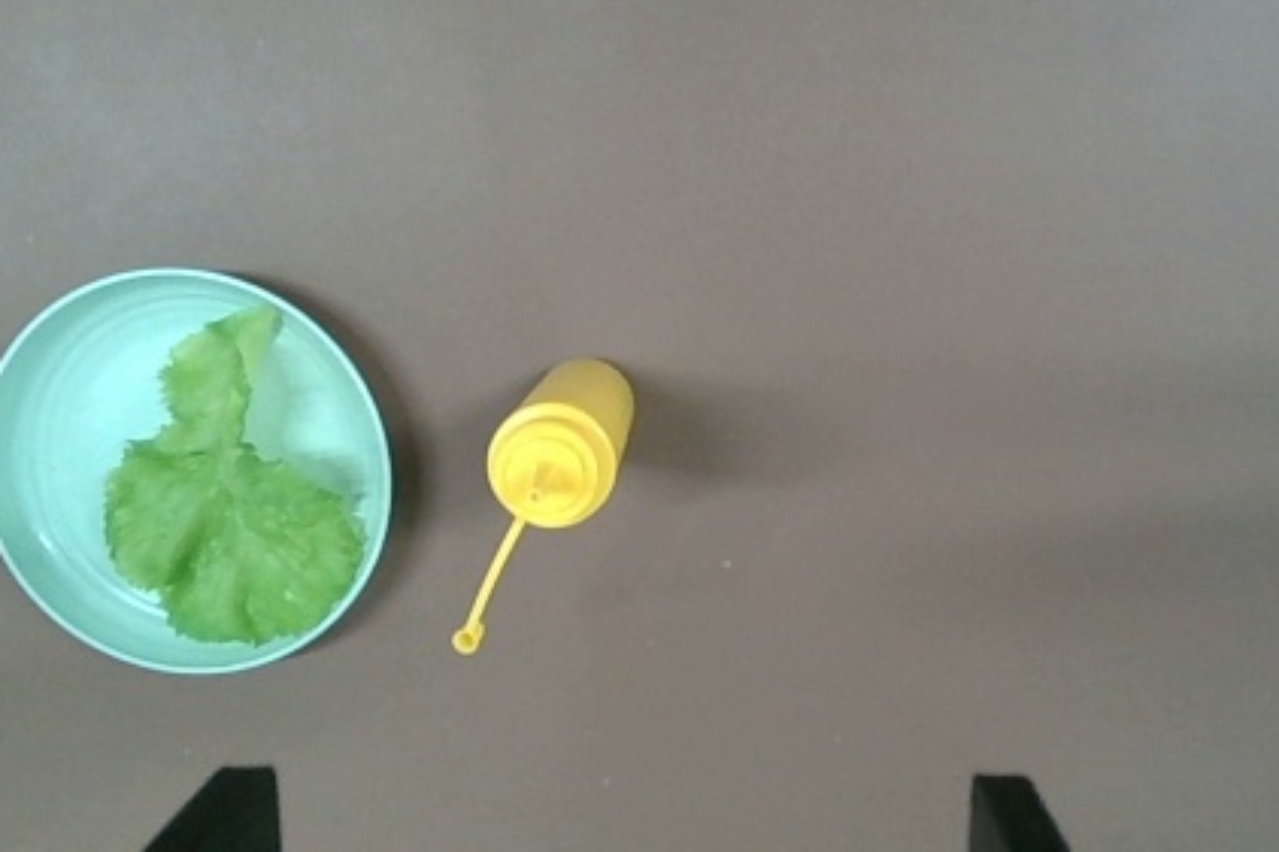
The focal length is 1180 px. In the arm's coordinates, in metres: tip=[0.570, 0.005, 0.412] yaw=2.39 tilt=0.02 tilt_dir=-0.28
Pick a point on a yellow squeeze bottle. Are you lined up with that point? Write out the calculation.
Yellow squeeze bottle: pixel (562, 447)
Going straight down, the gripper lands at: (698, 391)
Error right in the image ≈ -0.046 m
Error up in the image ≈ 0.001 m
Image right, in the arm's axes = (cos(yaw), sin(yaw)) = (cos(2.39), sin(2.39)) = (-0.731, 0.683)
Image up, in the arm's axes = (-sin(yaw), cos(yaw)) = (-0.683, -0.731)
Move = error right * image right + error up * image up = -0.046 * (-0.731, 0.683) + 0.001 * (-0.683, -0.731) = (0.033, -0.032) m
Goal = tip + move = (0.570, 0.005) + (0.033, -0.032) = (0.603, -0.027) m
Distance to move = sqrt(0.033^2 + (-0.032)^2) = 0.046 m
Lined up (within 0.02 m)? 0.046 >= 0.02, so no
